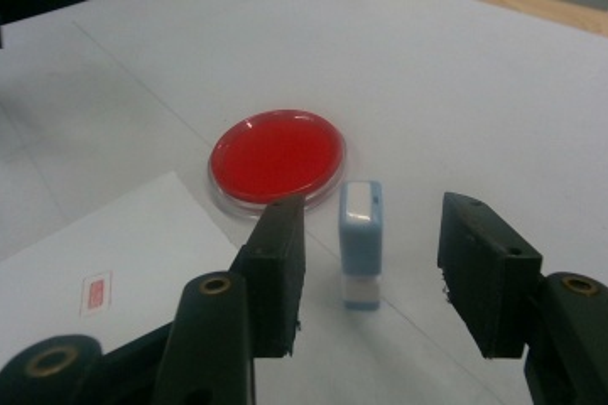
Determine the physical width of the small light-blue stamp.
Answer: Roughly 1.4 centimeters.
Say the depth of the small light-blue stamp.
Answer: Roughly 12.5 centimeters.
